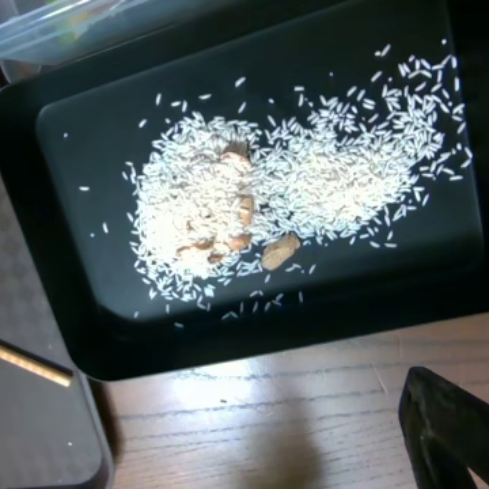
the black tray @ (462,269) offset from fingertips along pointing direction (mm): 163
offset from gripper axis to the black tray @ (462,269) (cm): 16 to the right / 5 down
